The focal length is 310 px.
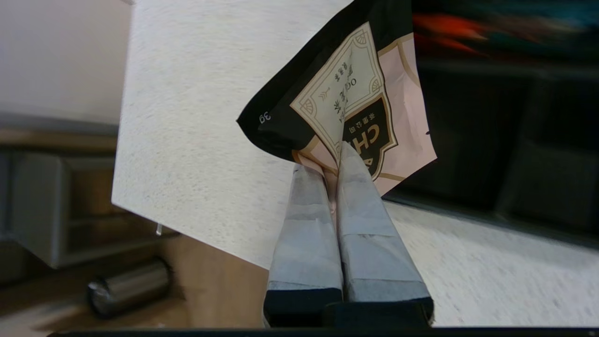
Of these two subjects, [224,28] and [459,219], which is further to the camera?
[224,28]

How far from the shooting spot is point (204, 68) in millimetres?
346

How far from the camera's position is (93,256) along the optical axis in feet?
4.655

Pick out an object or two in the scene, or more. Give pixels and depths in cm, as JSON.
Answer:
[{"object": "pale-pink tea sachet", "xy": [374, 93], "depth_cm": 13.2}]

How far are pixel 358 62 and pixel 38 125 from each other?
174.7cm

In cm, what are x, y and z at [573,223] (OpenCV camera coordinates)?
(17.3, 3.4, 19.6)

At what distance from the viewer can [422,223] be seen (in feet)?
0.807

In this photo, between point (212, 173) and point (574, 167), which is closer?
point (574, 167)

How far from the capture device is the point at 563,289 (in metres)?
0.207

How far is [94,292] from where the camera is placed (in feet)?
5.129

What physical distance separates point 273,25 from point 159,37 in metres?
0.169

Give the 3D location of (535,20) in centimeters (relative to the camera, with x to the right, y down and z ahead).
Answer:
(10.9, -7.0, 14.4)

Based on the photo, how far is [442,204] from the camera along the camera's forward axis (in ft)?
0.752

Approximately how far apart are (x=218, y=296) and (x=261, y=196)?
4.285 feet

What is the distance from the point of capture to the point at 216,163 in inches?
13.47

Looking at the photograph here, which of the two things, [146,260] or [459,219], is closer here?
[459,219]

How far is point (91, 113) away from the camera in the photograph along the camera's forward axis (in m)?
1.404
